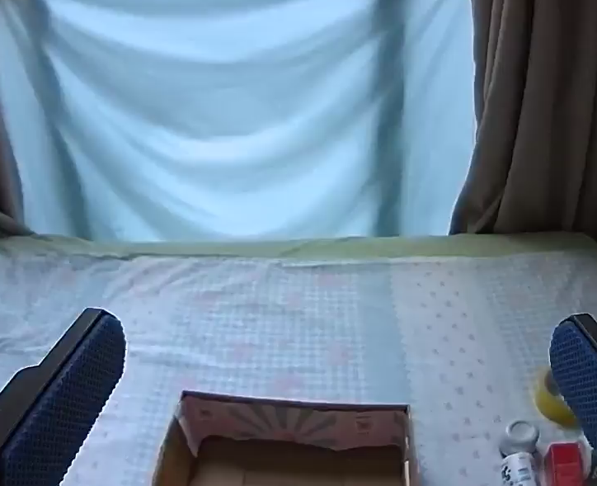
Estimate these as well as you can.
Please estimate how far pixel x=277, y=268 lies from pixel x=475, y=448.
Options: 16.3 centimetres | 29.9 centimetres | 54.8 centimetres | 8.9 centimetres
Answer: 54.8 centimetres
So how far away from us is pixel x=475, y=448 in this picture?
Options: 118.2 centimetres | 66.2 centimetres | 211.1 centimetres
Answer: 66.2 centimetres
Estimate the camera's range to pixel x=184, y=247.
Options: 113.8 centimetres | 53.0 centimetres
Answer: 113.8 centimetres
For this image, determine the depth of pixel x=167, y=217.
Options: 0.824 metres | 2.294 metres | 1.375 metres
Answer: 1.375 metres
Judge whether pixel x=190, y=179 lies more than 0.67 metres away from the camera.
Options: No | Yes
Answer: Yes
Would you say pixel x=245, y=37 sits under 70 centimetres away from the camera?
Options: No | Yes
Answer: No
